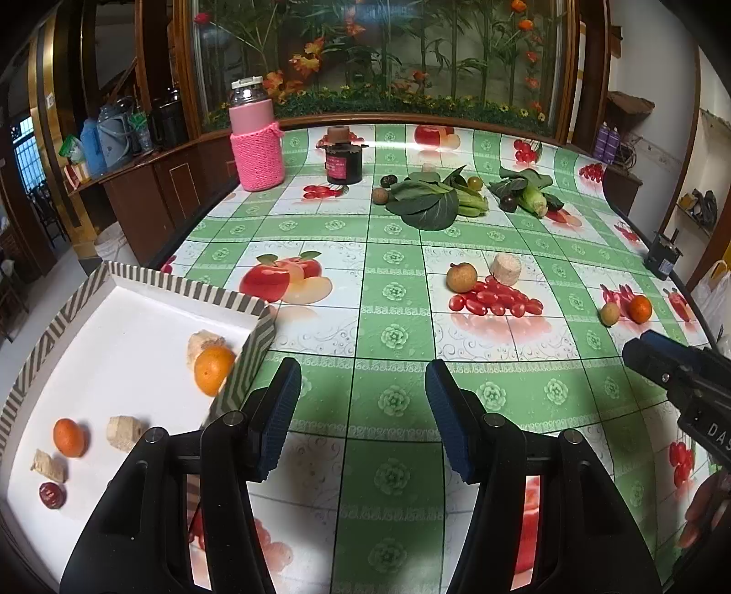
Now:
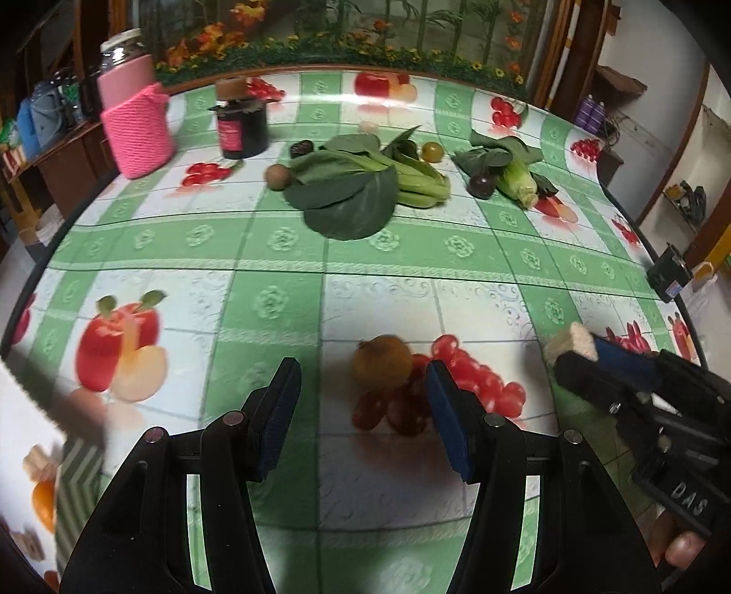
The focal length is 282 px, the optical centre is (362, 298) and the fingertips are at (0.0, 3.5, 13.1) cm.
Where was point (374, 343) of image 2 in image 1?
[458, 266]
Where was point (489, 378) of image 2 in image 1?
[519, 295]
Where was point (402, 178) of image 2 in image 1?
[459, 197]
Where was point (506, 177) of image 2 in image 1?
[524, 197]
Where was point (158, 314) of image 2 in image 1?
[318, 262]
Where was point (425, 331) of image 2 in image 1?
[481, 272]
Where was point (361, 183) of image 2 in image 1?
[435, 200]
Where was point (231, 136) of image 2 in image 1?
[339, 168]
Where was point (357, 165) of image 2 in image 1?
[430, 190]
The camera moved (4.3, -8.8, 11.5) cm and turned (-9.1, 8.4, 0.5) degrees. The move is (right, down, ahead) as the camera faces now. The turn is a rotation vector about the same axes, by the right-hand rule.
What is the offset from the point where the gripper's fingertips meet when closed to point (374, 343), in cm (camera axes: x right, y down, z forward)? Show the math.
In image 1: (458, 266)
Lens distortion: small
Corrected for the turn = (458, 266) rotated by (9.1, -8.4, -0.5) degrees = (415, 221)
Shift in y = 221 - 343 = -122 px
Pixels from centre = 221 - 298 = -77 px
Depth = (focal length · move down - pixels from centre · move ahead) / shift = (282 · (-8.8) - (-77) · 11.5) / (-122) = (-2481.6 - (-885.5)) / (-122) = -1596.1 / (-122) = 13.1 cm
Right of the camera = (x - centre x) · depth / focal length = (374 - 362) · 13.1 / 282 = 0.6 cm
Down from the camera = (y - centre y) · depth / focal length = (343 - 298) · 13.1 / 282 = 2.1 cm
Offset = (right, down, depth) - fingertips = (0.6, 2.1, 13.1) - (0.0, 3.5, 13.1) = (0.6, -1.4, 0.0) cm
Would the fingertips close on that exact spot? maybe
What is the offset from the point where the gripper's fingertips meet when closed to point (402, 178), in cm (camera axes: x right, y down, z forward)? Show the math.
In image 1: (459, 197)
Lens distortion: too large to triangulate
Depth ≈ 19.9 cm
Right of the camera ≈ 3.0 cm
Down from the camera ≈ -9.1 cm
Offset = (right, down, depth) - fingertips = (3.0, -9.1, 19.9) - (0.0, 3.5, 13.1) = (3.0, -12.6, 6.8) cm
Would the fingertips close on that exact spot? no
